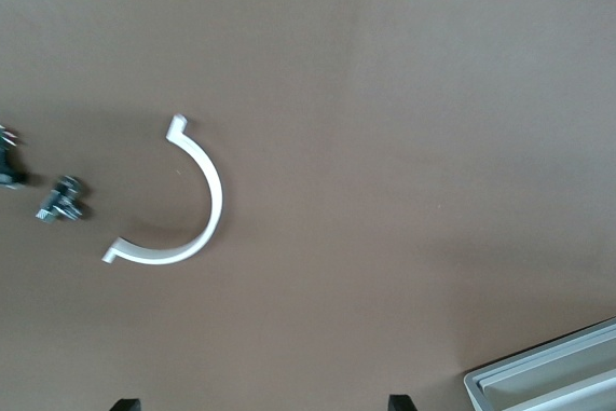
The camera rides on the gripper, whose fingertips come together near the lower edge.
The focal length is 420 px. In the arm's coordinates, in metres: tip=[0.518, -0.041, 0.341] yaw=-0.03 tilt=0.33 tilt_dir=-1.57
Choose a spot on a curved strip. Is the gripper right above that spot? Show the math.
Curved strip: pixel (125, 249)
Where the gripper would land: (279, 179)
Gap right in the image ≈ -0.189 m
Gap up in the image ≈ -0.078 m
Image right, in the arm's axes = (cos(yaw), sin(yaw)) = (cos(-0.03), sin(-0.03)) = (1.000, -0.030)
Image up, in the arm's axes = (-sin(yaw), cos(yaw)) = (0.030, 1.000)
Move = gap right × image right + gap up × image up = -0.189 × (1.000, -0.030) + (-0.078) × (0.030, 1.000) = (-0.191, -0.072) m
New position = tip + move = (0.518, -0.041) + (-0.191, -0.072) = (0.327, -0.113) m
Length of the move = √((-0.191)² + (-0.072)²) = 0.204 m
Lined up (within 0.02 m)? 0.204 ≥ 0.02, so no
